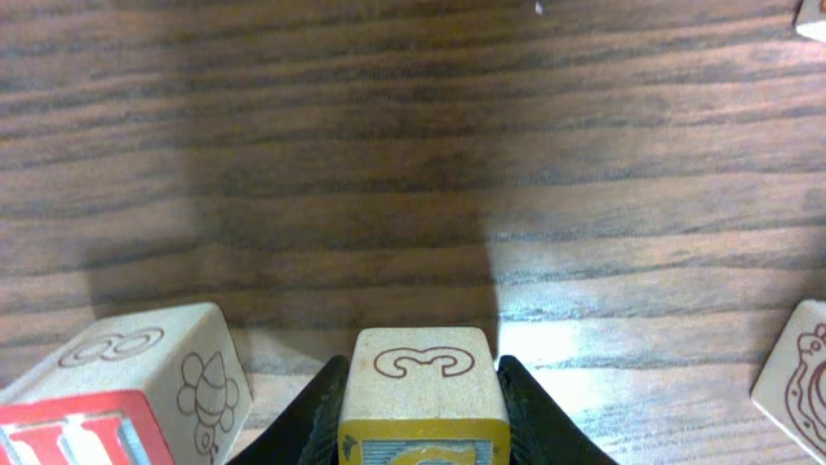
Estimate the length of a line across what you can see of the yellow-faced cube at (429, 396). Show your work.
Real span ≈ 2.8 cm
Edge pixels: (345, 396), (502, 396)
Apparent span = 502 − 345 = 157 px
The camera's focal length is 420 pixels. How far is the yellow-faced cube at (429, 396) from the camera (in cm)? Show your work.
Distance from the camera = focal length × real span / apparent span = 420 × 2.8 / 157 = 7.5 cm
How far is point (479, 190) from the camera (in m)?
0.089
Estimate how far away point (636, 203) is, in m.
0.091
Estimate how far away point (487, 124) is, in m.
0.085
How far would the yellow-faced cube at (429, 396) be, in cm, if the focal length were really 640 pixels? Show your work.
Distance from the camera = focal length × real span / apparent span = 640 × 2.8 / 157 = 11.4 cm
